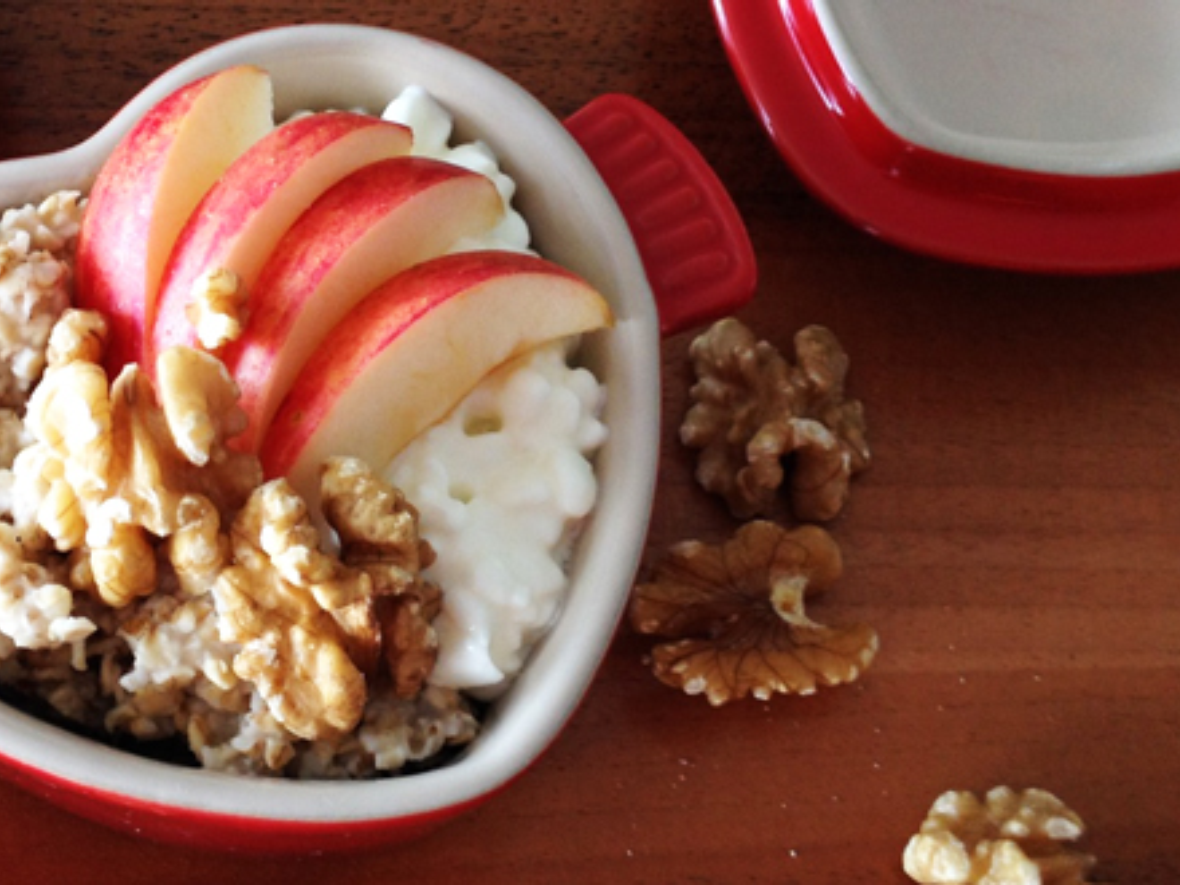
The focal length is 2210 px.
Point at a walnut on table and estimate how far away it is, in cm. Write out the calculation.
Location: (749, 615)
Edges: (628, 607), (872, 628)
Span in the image = √((872 − 628)² + (628 − 607)²) = 245 px
Real span ≈ 3.7 cm
Distance from the camera = focal length × real span ÷ span in the image = 2210 × 3.7 ÷ 245 = 33.4 cm
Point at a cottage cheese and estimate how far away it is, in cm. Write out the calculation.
Location: (505, 508)
Edges: (467, 690), (543, 347)
Span in the image = √((543 − 467)² + (690 − 347)²) = 351 px
Real span ≈ 4.8 cm
Distance from the camera = focal length × real span ÷ span in the image = 2210 × 4.8 ÷ 351 = 30.2 cm
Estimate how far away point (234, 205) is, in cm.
29.8
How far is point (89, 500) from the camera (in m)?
0.281
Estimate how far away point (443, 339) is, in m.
0.294
